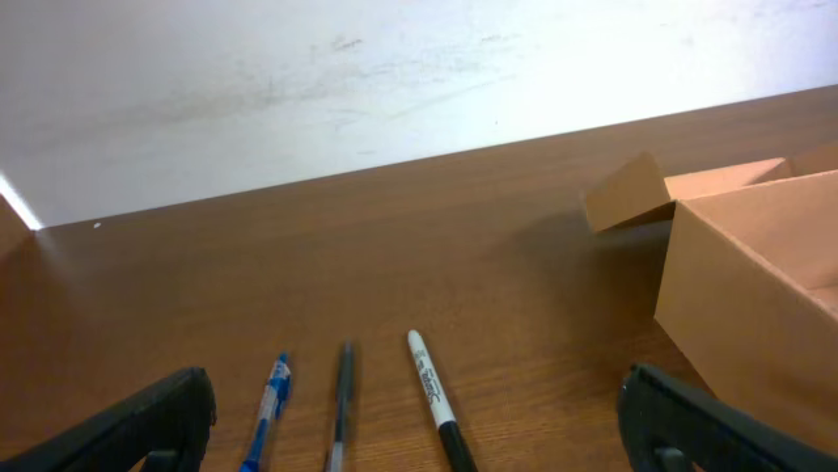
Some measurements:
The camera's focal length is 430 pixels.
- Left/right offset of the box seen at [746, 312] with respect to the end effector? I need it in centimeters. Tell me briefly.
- From here, 17.2 centimetres to the right.
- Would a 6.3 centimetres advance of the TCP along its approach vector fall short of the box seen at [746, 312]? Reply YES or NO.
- YES.
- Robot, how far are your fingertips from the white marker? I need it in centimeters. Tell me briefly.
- Estimated at 17.8 centimetres.
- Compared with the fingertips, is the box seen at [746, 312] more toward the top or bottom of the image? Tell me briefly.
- The box seen at [746, 312] is nearer the top of the image than the fingertips.
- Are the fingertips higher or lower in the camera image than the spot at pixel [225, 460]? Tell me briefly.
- In the camera image, the fingertips appear higher than the spot at pixel [225, 460].
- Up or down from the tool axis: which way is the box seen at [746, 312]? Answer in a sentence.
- The gripper should go down.
